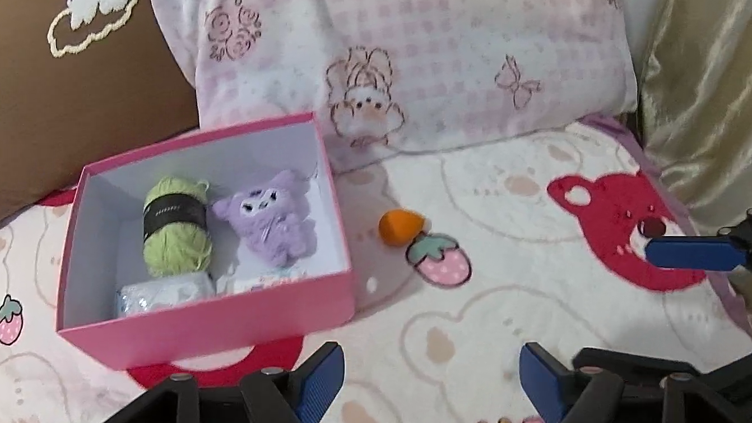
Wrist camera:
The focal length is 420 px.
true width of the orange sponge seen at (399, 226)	4.6 cm
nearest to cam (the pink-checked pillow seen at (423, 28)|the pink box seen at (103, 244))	The pink box
